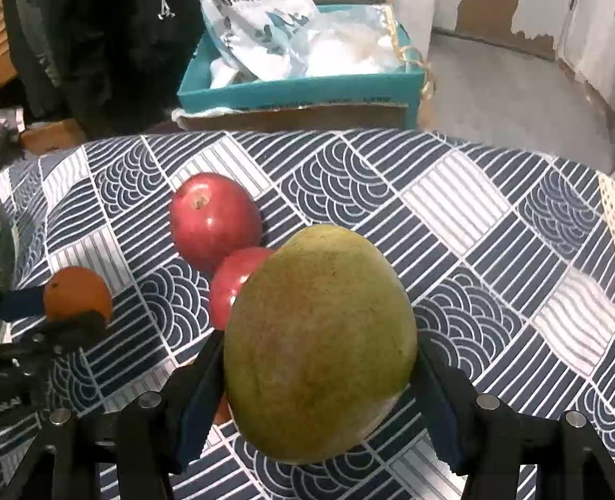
(1) How far does the large green-yellow mango located at (320, 341) lie from the point of view of this shot? (Unit: centimetres) Leave out the unit.
Solution: 8.6
(2) What distance separates the point at (374, 9) from the camera? (Unit: centimetres) Leave out the unit.
Solution: 32.8
(3) Distance, the large green-yellow mango located at (320, 341) to the point at (107, 127)? (Unit: centimetres) Leave out the unit.
Solution: 95.2
(4) What's the spatial distance between the point at (165, 169) and the point at (374, 9)? (Unit: centimetres) Leave out the unit.
Solution: 32.1
